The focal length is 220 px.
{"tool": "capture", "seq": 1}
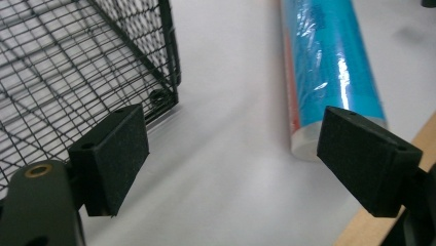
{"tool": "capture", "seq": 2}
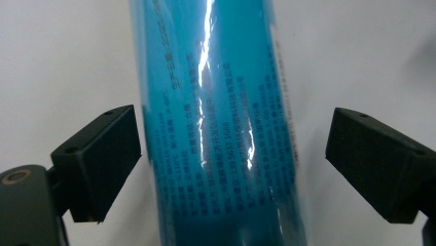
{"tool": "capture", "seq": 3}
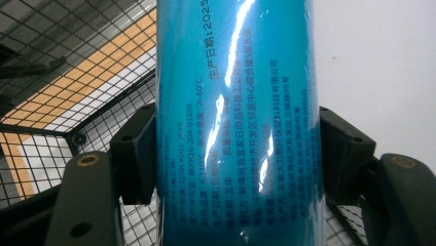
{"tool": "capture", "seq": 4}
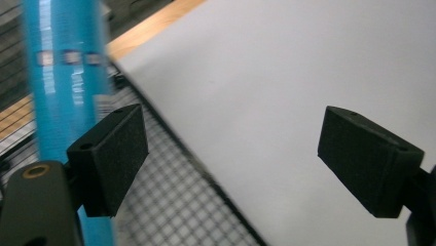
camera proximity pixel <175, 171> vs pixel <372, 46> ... pixel <175, 171>
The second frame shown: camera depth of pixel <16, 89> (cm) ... 12.3
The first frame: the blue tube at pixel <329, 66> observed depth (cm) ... 15.1
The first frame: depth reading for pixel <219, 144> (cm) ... 17.7
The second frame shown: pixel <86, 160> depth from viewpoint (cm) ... 6.3
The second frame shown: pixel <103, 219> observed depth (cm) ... 7.0
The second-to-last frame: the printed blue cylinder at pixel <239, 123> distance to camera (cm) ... 6.6
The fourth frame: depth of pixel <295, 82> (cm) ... 30.1
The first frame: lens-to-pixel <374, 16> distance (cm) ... 25.3
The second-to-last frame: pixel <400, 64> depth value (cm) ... 20.8
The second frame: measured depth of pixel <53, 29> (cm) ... 12.5
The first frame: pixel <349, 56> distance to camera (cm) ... 15.2
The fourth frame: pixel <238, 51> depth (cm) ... 32.8
